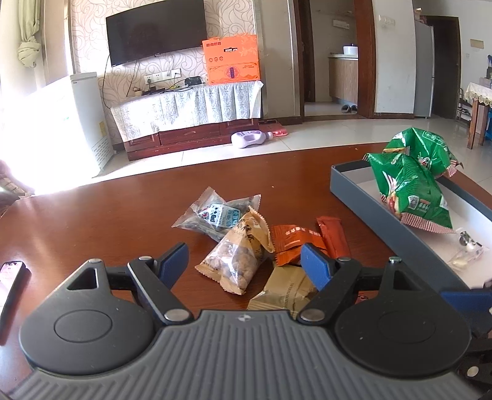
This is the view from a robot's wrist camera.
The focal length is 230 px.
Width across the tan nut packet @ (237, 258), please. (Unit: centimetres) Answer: Around 4.4 cm, I'd say.
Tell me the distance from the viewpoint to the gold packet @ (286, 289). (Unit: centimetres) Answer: Around 16.9 cm.
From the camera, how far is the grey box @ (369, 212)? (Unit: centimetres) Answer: I'd estimate 24.6 cm.
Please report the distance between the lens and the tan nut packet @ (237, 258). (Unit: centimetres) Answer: Close to 20.1 cm.
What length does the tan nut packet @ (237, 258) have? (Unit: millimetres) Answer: Around 74 mm, longest side.
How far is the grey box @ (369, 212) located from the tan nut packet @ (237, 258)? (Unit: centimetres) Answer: About 16.7 cm apart.
